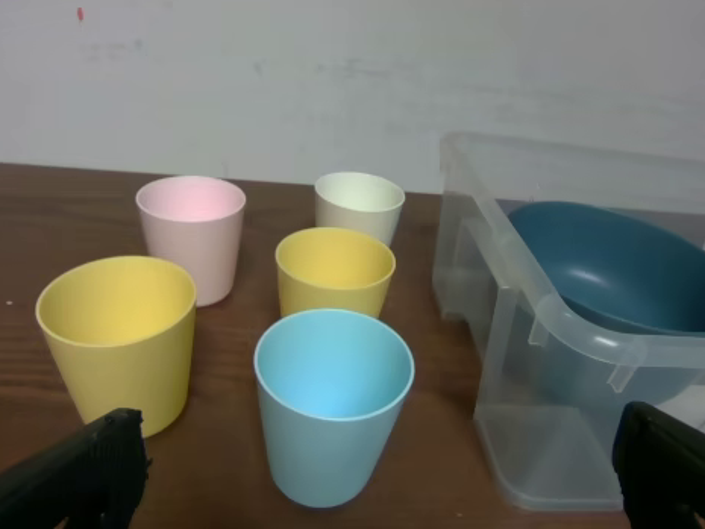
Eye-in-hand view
* **hand lateral shift for the dark teal bowl located at (634, 278):** right by 216 mm
* **the blue cup located at (334, 361) approach-axis distance ahead of gripper:** 152 mm
* **sideways move to the ribbed yellow cup located at (115, 308):** left by 152 mm
* **distance camera to the dark teal bowl located at (634, 278):** 401 mm
